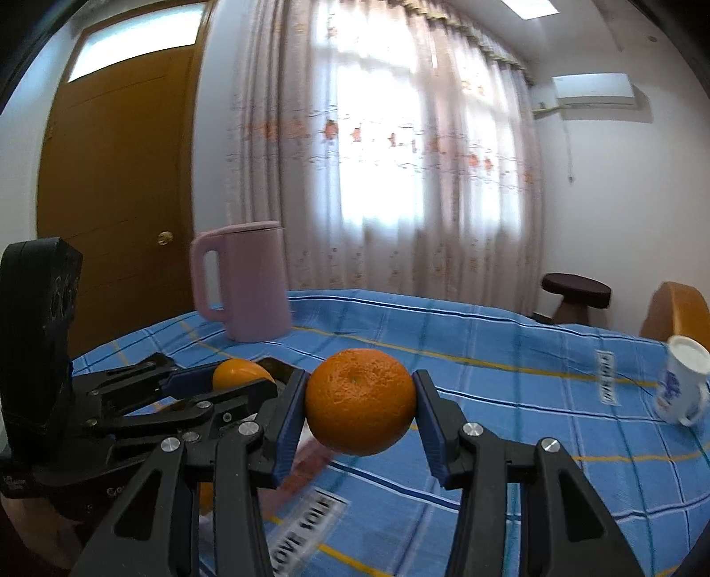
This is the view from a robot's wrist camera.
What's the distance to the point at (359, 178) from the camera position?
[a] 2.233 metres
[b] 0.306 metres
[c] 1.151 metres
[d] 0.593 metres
c
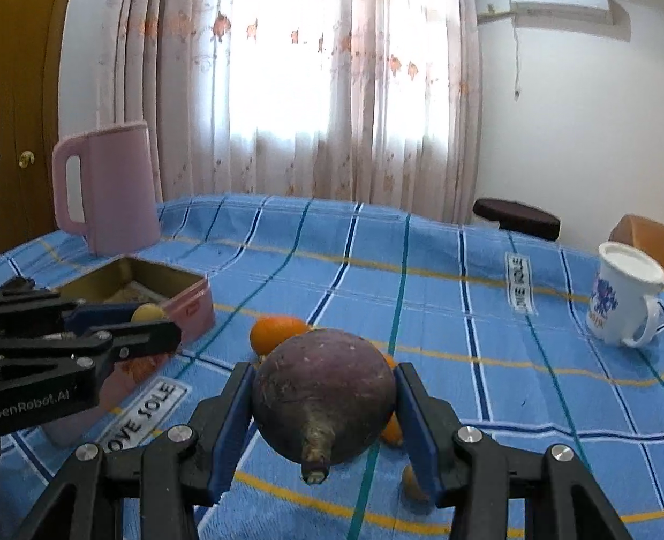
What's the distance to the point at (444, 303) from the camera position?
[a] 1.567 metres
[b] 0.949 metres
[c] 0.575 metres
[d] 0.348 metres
d
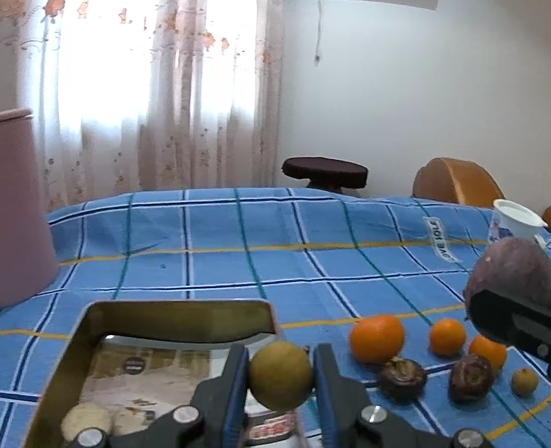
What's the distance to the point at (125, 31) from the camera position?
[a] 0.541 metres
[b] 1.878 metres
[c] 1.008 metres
c
